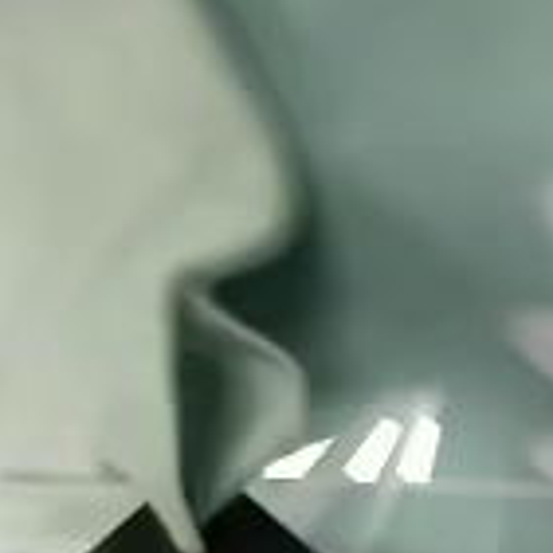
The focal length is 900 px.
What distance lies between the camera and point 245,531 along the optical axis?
15.9 centimetres

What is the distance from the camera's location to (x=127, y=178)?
15.5 centimetres

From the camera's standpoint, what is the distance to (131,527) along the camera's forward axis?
6.20 inches

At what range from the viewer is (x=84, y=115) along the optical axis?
0.151 metres
